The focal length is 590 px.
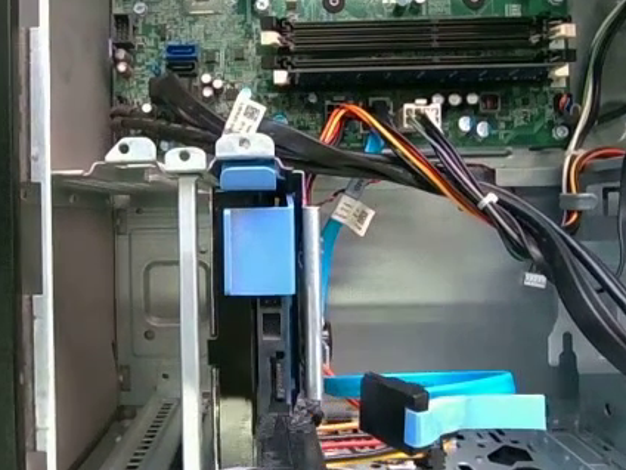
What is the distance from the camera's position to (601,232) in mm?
287

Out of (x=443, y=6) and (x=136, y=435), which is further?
(x=443, y=6)

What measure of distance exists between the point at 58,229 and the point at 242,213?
0.321 ft

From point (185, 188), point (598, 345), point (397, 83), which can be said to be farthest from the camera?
point (397, 83)

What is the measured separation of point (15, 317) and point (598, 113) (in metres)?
0.305

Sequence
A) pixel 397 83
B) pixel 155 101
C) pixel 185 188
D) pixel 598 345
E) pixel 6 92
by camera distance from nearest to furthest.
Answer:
pixel 6 92 → pixel 185 188 → pixel 598 345 → pixel 155 101 → pixel 397 83

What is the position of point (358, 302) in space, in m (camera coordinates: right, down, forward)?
(0.024, 0.038, 0.335)

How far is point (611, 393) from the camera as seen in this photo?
307 mm

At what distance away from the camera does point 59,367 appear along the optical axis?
0.216 m

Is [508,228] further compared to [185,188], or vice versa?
[508,228]

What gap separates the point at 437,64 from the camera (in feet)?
1.013

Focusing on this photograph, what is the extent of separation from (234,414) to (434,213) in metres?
0.195

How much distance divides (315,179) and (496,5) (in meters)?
0.144

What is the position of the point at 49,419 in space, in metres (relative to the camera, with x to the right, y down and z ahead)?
(-0.075, 0.052, 0.161)

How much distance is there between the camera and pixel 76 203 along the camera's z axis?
0.815 feet

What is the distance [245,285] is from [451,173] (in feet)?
0.430

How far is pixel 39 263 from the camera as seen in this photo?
15.8cm

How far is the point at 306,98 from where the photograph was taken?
12.13 inches

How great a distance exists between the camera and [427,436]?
0.129 metres

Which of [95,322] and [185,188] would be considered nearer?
[185,188]

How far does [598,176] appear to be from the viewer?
29.2cm

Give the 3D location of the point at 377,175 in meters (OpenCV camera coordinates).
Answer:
(0.028, -0.027, 0.264)

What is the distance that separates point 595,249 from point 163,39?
0.241 metres
